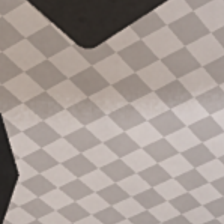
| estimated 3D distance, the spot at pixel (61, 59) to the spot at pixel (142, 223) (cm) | 20.5 |
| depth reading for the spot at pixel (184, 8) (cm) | 44.8 |
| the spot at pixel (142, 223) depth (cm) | 62.2 |
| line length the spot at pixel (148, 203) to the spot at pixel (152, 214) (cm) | 1.6 |
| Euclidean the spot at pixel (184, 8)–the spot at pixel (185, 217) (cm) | 23.8 |
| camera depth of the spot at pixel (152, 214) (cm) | 61.2 |
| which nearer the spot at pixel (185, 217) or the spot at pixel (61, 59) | spot at pixel (61, 59) |
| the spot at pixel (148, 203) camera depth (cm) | 60.2 |
